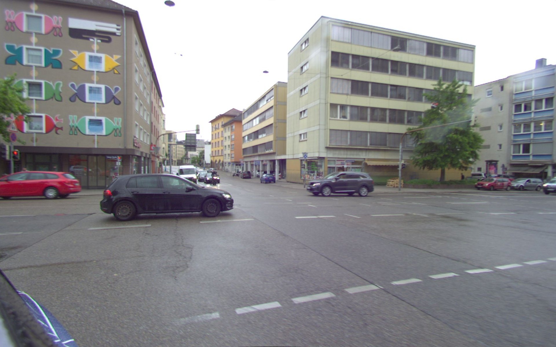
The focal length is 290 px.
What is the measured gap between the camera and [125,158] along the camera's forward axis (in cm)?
2683

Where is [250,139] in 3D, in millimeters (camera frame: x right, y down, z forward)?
(-5372, -7306, 66532)

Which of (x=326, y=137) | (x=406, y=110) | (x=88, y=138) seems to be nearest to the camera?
(x=88, y=138)

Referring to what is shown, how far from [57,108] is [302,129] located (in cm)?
2640

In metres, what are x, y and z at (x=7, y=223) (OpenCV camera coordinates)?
(-8.07, 1.52, 8.78)

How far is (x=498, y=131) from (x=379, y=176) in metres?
21.8

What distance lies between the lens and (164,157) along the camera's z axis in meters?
69.4

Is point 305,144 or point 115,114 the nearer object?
point 115,114

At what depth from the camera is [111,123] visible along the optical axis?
1044 inches

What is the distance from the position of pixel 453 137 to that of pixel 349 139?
1076cm

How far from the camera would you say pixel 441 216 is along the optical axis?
11611mm

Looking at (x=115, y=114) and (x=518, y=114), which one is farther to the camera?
(x=518, y=114)

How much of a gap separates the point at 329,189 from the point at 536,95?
37.8 m

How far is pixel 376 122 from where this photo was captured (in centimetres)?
3629

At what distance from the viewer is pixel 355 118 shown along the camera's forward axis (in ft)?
119

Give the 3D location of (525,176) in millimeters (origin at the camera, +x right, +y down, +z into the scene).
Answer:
(34411, 551, 39550)

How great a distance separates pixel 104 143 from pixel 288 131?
24.9 meters

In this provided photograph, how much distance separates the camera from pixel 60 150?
2379 cm

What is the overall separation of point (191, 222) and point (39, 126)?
26907mm

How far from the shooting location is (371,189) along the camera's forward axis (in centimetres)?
2025

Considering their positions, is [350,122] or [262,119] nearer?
[350,122]

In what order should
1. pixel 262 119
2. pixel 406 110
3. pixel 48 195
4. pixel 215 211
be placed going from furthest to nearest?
pixel 262 119 > pixel 406 110 > pixel 48 195 > pixel 215 211

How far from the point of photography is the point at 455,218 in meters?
11.2
